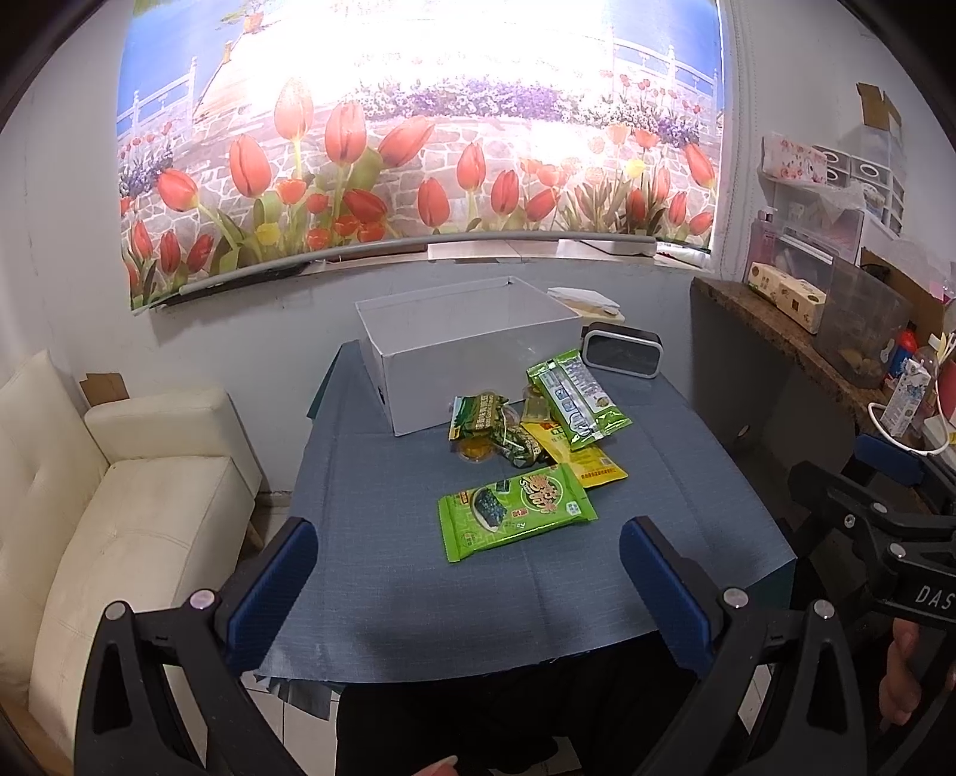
Sanity check: how long is the green seaweed packet at x=509, y=510 really? Give it in mm. Digits only. -> 151
How far is the yellow packet at x=592, y=467 away from the white box at x=433, y=346? Give it in mm. Digits only. -> 229
The white box at x=433, y=346 and the green seaweed packet at x=509, y=510: which of them is farther from the lens? -> white box
